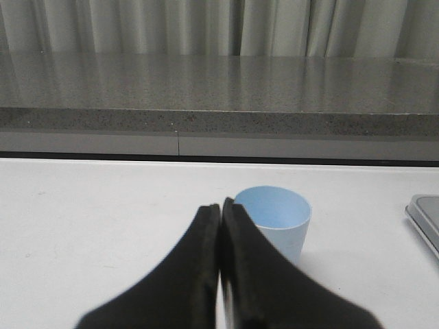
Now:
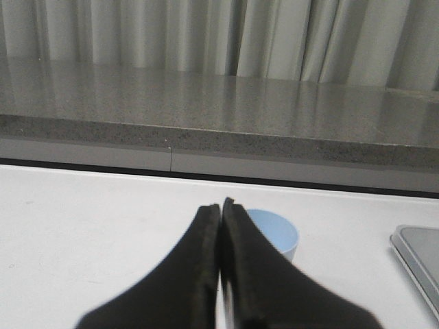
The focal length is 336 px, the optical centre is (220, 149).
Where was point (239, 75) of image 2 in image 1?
[243, 54]
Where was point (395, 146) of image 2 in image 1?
[407, 115]
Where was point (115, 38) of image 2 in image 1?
[115, 25]
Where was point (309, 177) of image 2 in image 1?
[319, 152]
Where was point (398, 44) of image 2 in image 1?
[405, 11]
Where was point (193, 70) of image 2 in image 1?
[195, 53]
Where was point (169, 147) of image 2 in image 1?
[176, 131]
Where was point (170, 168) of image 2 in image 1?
[178, 152]
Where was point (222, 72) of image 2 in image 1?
[225, 53]
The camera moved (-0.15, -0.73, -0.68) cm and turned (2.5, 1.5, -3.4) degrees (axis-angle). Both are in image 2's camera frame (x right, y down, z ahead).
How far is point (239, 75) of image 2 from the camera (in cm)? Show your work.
Match in image 1: (243, 54)
Lens distortion: small
With the camera's turn undone = (243, 54) rotated by (-2.5, -1.5, 3.4) degrees = (239, 71)
Parallax in y = 71 − 75 = -4 px, too small to triangulate
Depth ≈ 113.6 cm
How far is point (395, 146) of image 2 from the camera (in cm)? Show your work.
Match in image 1: (407, 115)
Lens distortion: small
With the camera's turn undone = (407, 115) rotated by (-2.5, -1.5, 3.4) degrees = (396, 141)
Parallax in y = 141 − 146 = -5 px, too small to triangulate
Depth ≈ 55.6 cm
